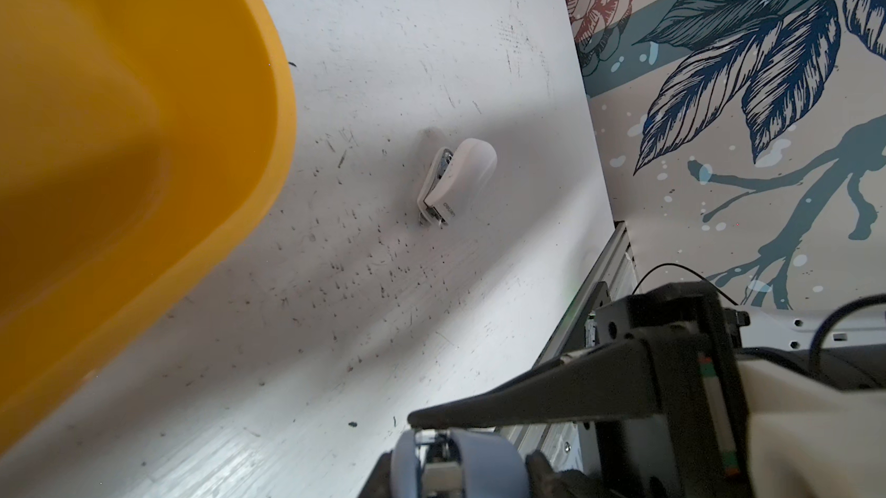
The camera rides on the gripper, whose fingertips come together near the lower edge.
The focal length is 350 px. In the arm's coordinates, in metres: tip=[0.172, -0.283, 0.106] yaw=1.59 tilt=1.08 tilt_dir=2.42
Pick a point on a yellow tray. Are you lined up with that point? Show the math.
Yellow tray: at (128, 91)
Going straight down, the gripper lands at: (281, 429)
Error right in the image ≈ -0.069 m
Error up in the image ≈ 0.111 m
Image right, in the arm's axes = (cos(yaw), sin(yaw)) = (cos(1.59), sin(1.59)) = (-0.019, 1.000)
Image up, in the arm's axes = (-sin(yaw), cos(yaw)) = (-1.000, -0.019)
Move = error right × image right + error up × image up = -0.069 × (-0.019, 1.000) + 0.111 × (-1.000, -0.019) = (-0.110, -0.071) m
New position = tip + move = (0.172, -0.283) + (-0.110, -0.071) = (0.062, -0.354) m
Length of the move = √((-0.110)² + (-0.071)²) = 0.131 m
Lined up (within 0.02 m)? 0.131 ≥ 0.02, so no
